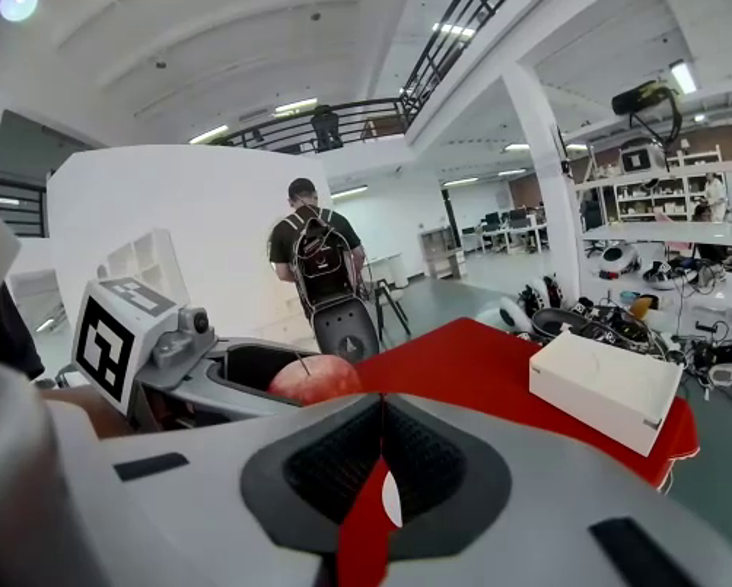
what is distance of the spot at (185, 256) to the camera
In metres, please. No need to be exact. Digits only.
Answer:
1.9
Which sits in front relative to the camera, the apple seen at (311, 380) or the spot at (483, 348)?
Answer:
apple seen at (311, 380)
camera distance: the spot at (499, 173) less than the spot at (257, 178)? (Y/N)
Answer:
N.
